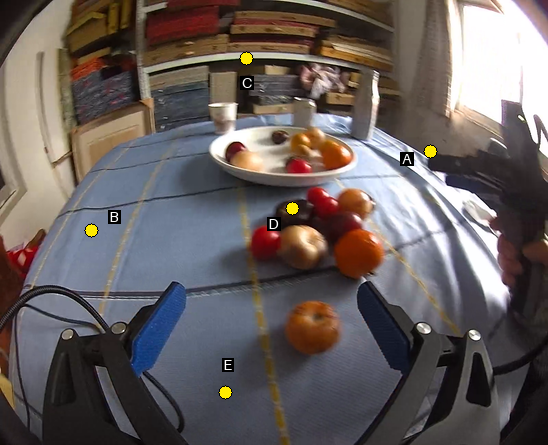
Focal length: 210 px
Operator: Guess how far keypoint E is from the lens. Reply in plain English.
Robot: The distance between the lens and keypoint E is 10.8 centimeters.
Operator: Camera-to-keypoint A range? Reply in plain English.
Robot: The camera sees keypoint A at a depth of 119.7 centimeters.
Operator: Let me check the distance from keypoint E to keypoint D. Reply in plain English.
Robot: Measured in 3D, the distance from keypoint E to keypoint D is 19.2 centimeters.
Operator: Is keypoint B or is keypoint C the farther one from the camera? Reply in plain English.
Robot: Measured from the camera, the farther of keypoint B and keypoint C is keypoint C.
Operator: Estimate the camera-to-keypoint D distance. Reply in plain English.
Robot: Seen from the camera, keypoint D lies at a depth of 23.5 centimeters.
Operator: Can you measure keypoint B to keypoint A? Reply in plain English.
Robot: The distance from keypoint B to keypoint A is 186.3 centimeters.
